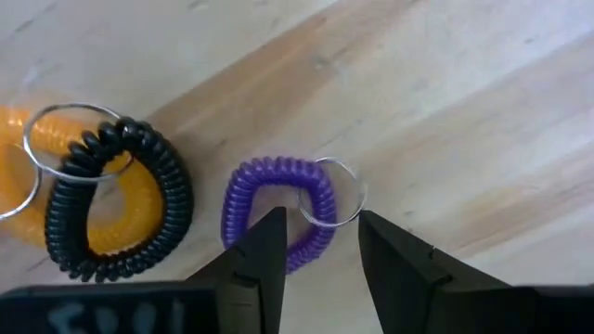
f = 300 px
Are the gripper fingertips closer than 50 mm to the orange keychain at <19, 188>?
no
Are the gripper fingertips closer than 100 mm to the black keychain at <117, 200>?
yes
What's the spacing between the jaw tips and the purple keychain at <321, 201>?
11 mm
